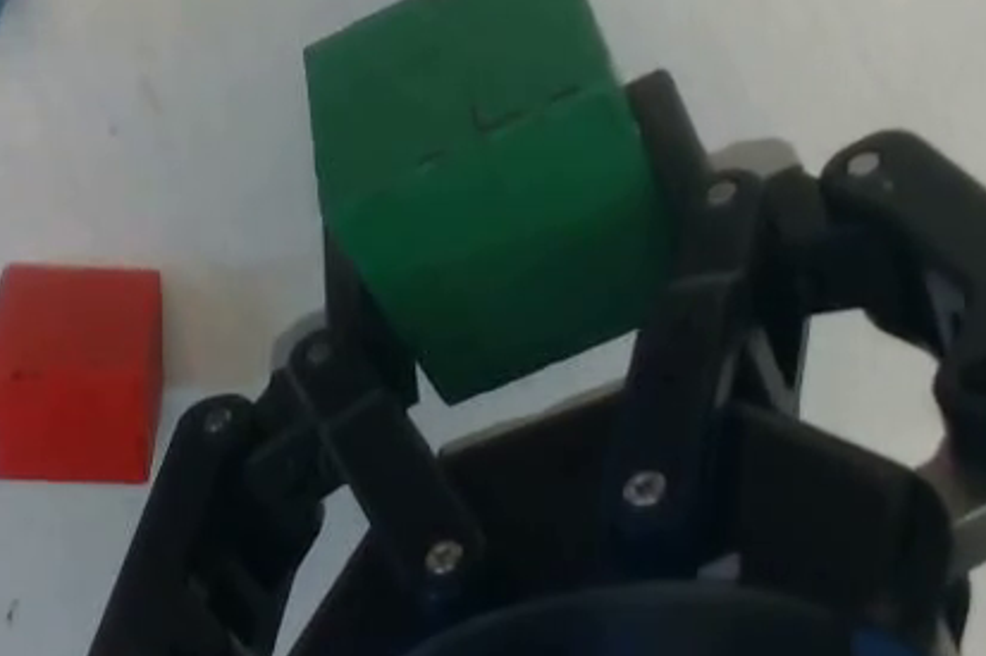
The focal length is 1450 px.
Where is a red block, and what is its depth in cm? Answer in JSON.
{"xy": [68, 368], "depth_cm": 42.4}
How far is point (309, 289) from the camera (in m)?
0.46
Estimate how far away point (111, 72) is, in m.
0.41
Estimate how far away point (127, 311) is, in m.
0.45
